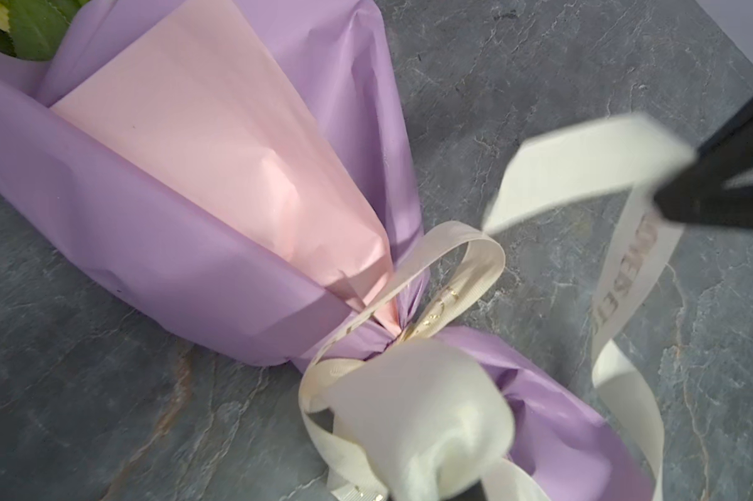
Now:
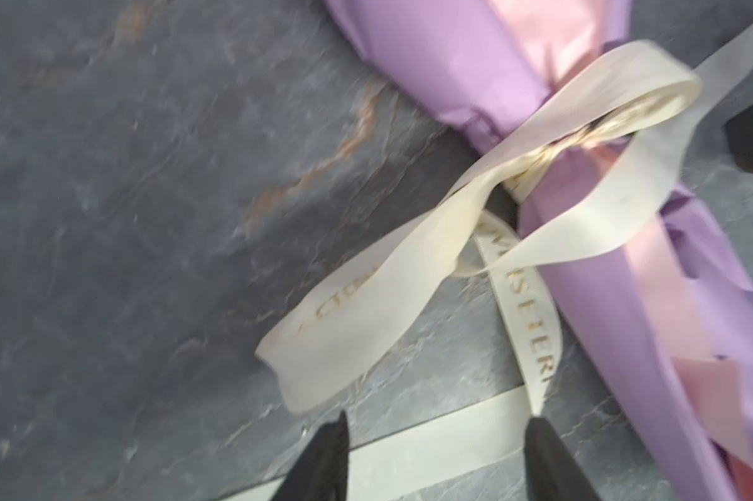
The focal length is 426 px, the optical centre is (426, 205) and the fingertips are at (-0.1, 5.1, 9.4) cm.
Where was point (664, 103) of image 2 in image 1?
[473, 283]
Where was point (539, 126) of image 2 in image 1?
[358, 341]
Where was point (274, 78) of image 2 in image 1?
[63, 373]
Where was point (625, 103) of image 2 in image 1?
[434, 296]
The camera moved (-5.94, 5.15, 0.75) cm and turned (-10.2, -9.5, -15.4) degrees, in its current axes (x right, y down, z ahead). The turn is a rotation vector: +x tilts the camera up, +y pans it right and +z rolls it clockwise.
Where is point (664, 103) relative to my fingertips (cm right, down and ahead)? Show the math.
Same point in image 1: (473, 283)
Lens distortion: small
With the camera's turn undone = (473, 283) rotated by (10.2, 9.5, 15.4) degrees = (531, 227)
Parallax in x = 531 - 664 = -133 px
Pixels from centre = 531 - 426 = 105 px
Depth = (focal length × move right - pixels from centre × move ahead) / parallax = (426 × (-5.94) - 105 × 0.75) / (-133) = (-2530.44 - 78.75) / (-133) = -2609.19 / (-133) = 19.6 cm
Right of the camera ≈ 10.9 cm
Down from the camera ≈ -4.4 cm
Offset = (right, down, depth) - fingertips = (10.9, -4.4, 19.6) - (-0.1, 5.1, 9.4) = (11.0, -9.5, 10.2) cm
Between the fingers? no
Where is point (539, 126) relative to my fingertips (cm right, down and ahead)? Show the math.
Same point in image 1: (358, 341)
Lens distortion: small
With the camera's turn undone = (358, 341) rotated by (10.2, 9.5, 15.4) degrees = (408, 248)
Parallax in x = 408 - 539 = -131 px
Pixels from centre = 408 - 426 = -18 px
Depth = (focal length × move right - pixels from centre × move ahead) / parallax = (426 × (-5.94) - (-18) × 0.75) / (-131) = (-2530.44 - (-13.5)) / (-131) = -2516.94 / (-131) = 19.2 cm
Right of the camera ≈ 5.1 cm
Down from the camera ≈ -3.3 cm
Offset = (right, down, depth) - fingertips = (5.1, -3.3, 19.2) - (-0.1, 5.1, 9.4) = (5.2, -8.4, 9.8) cm
Between the fingers? no
